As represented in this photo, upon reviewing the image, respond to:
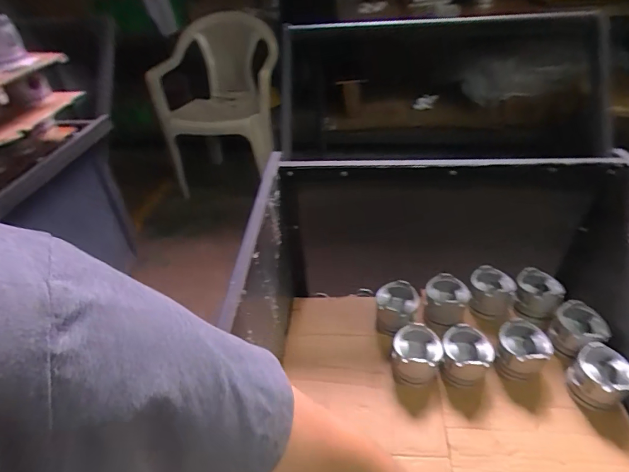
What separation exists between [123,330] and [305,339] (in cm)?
77.7

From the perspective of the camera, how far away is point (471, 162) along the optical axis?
804 mm

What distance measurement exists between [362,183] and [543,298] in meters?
0.48

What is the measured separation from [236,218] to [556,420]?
1697 millimetres

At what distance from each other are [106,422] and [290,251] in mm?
803

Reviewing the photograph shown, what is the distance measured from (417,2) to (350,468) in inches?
82.45

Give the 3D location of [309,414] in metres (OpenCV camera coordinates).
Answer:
(-0.004, 0.142, 0.311)

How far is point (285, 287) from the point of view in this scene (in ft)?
3.30

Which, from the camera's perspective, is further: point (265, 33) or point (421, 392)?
point (265, 33)

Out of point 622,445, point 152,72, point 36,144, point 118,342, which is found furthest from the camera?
point 152,72

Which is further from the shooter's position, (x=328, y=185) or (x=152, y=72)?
(x=152, y=72)

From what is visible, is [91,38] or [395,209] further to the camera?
[91,38]

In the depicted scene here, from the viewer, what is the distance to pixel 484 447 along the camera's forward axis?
2.333 feet

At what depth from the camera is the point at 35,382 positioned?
144mm

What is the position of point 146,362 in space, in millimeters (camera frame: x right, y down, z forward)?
(-78, 59, 182)

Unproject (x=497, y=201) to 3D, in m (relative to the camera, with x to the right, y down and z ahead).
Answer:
(0.386, -0.073, 0.828)

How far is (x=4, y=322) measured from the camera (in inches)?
5.67

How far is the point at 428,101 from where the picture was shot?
225.1 centimetres

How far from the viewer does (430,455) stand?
709 millimetres

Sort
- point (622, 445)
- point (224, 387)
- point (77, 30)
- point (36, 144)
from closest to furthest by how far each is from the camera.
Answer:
1. point (224, 387)
2. point (622, 445)
3. point (36, 144)
4. point (77, 30)

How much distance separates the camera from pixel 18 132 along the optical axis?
0.77 m

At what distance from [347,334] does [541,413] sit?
41.0 cm

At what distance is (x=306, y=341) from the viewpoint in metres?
0.92
